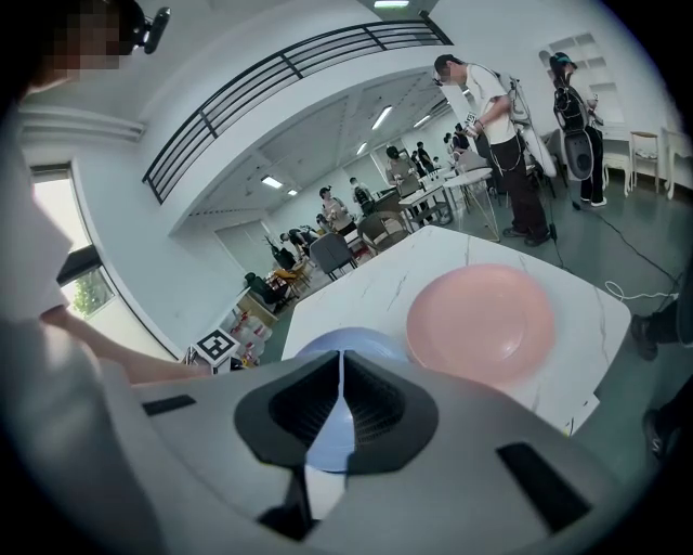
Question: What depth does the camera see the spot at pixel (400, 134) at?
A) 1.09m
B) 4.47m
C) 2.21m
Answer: B

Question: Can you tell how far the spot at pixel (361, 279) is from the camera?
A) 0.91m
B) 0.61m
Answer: B

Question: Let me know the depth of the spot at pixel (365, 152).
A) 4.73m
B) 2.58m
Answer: A

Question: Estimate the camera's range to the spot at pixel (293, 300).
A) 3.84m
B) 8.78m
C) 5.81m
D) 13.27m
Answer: A

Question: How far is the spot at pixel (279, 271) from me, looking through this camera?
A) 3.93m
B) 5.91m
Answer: A

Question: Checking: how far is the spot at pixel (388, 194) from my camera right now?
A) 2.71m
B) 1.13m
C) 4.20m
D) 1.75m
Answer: C

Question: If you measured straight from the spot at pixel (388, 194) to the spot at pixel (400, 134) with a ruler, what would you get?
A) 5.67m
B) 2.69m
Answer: B

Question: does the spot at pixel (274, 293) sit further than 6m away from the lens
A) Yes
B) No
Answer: B

